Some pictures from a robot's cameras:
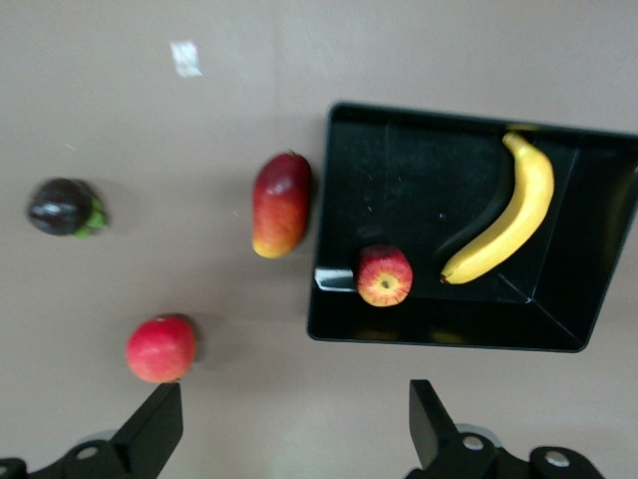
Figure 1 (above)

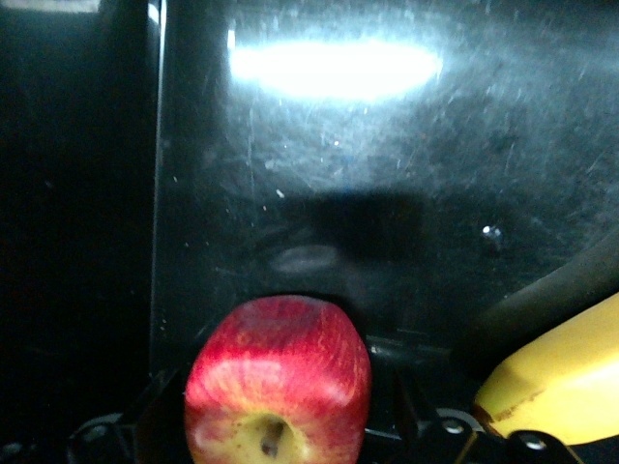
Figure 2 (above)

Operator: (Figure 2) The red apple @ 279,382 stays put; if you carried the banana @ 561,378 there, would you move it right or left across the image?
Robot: left
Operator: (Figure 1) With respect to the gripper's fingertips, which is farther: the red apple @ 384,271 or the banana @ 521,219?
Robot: banana
